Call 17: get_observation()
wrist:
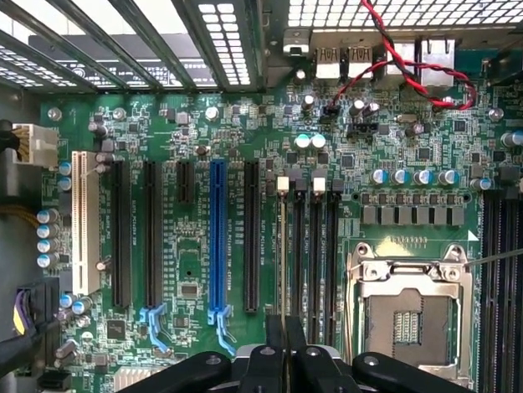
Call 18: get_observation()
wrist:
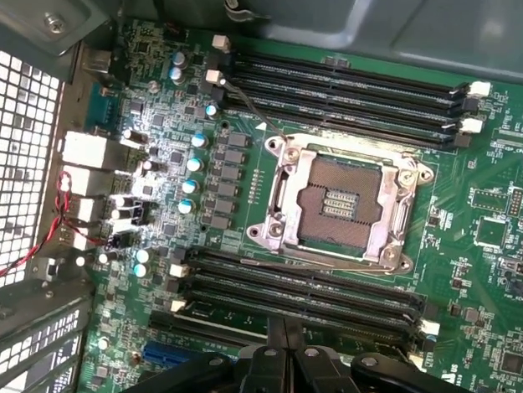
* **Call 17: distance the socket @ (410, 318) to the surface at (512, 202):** 92 mm
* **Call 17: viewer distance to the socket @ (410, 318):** 200 mm
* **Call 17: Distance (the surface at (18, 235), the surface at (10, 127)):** 65 mm
